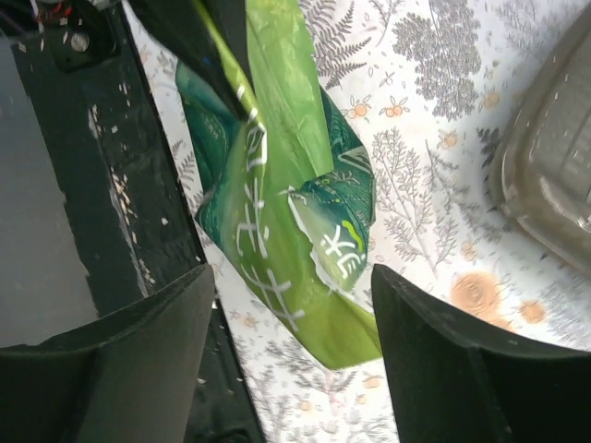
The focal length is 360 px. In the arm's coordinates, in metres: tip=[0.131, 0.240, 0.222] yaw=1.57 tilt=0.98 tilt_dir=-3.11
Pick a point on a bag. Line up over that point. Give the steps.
Bag: at (286, 209)
Going straight down, the gripper lands at: (298, 270)
Gap right in the image ≈ -0.007 m
Gap up in the image ≈ 0.033 m
Image right, in the arm's axes = (cos(yaw), sin(yaw)) = (cos(1.57), sin(1.57)) = (0.001, 1.000)
Image up, in the arm's axes = (-sin(yaw), cos(yaw)) = (-1.000, 0.001)
Move = gap right · image right + gap up · image up = -0.007 · (0.001, 1.000) + 0.033 · (-1.000, 0.001) = (-0.033, -0.007) m
Target = tip + move = (0.131, 0.240) + (-0.033, -0.007) = (0.098, 0.233) m
Length of the move = √((-0.033)² + (-0.007)²) = 0.034 m
Lined up before the move (within 0.02 m)? 0.034 ≥ 0.02, so no
